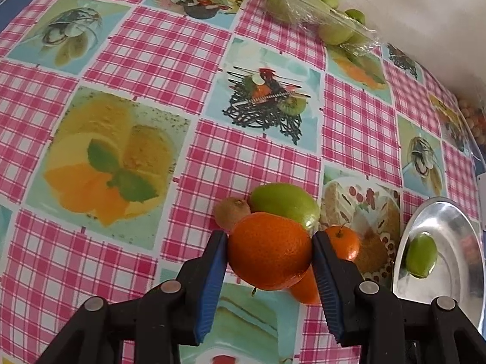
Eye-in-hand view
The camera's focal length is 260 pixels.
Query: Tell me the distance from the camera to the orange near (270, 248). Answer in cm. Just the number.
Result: 10.5
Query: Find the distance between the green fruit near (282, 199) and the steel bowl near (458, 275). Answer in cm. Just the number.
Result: 31.4
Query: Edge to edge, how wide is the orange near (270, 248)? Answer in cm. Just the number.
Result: 3.7
